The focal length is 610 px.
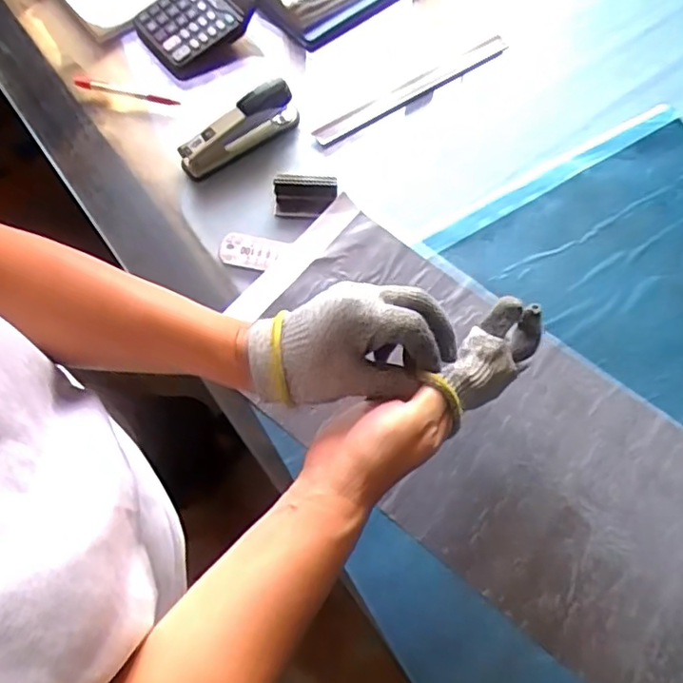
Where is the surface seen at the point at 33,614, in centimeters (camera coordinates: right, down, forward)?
(-12.5, 11.1, 24.7)

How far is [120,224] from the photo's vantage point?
710mm

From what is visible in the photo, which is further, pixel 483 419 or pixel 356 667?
pixel 356 667

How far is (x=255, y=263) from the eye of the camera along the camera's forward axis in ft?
2.25

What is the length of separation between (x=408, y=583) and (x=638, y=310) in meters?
0.36

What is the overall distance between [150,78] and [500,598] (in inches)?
29.71

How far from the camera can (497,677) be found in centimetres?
50.8

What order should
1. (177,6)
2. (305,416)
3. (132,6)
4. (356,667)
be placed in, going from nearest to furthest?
(305,416), (177,6), (132,6), (356,667)

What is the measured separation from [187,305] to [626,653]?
1.520ft

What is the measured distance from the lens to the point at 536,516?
560 millimetres

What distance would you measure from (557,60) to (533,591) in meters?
0.64

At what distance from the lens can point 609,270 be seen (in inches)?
25.94

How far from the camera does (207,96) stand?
0.79 m

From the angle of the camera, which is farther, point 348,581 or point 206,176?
point 206,176

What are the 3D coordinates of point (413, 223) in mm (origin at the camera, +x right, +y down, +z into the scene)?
(123, -202, 1038)

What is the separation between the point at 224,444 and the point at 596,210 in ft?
2.77

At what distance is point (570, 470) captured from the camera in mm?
576

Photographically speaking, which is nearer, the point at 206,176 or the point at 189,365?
the point at 189,365

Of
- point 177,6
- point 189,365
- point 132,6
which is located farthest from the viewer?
point 132,6

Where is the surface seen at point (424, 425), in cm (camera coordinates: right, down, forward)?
(5.2, 5.3, 38.0)

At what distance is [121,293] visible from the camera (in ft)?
1.39

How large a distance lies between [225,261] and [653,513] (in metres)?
0.50

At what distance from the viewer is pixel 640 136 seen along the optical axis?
71.9 cm
